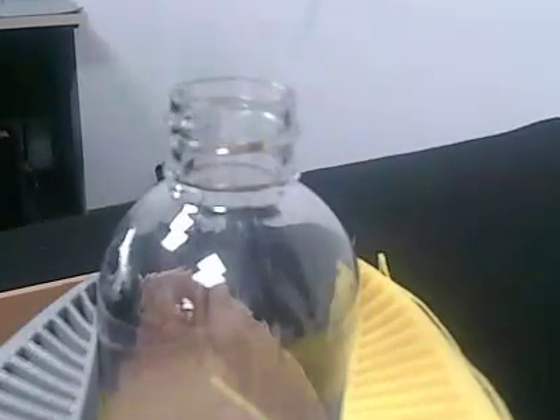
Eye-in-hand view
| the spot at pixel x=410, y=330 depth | 10 centimetres |
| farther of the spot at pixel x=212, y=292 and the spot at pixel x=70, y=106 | the spot at pixel x=70, y=106 |
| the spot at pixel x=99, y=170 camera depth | 190 centimetres |
